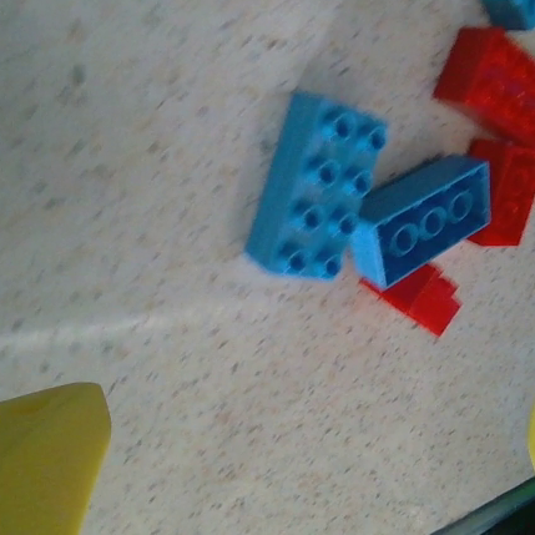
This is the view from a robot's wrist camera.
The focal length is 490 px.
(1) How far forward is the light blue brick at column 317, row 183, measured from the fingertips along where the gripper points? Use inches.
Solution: 3.4 in
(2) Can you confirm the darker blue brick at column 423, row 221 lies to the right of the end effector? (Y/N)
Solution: Y
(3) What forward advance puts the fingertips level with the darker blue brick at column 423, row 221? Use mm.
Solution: 113 mm
